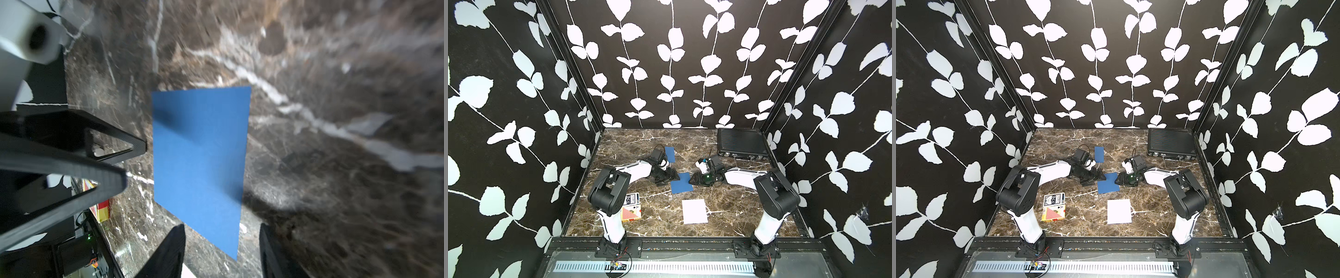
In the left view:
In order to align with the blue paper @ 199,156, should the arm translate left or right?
Left
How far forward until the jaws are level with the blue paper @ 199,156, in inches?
About 2.0 inches
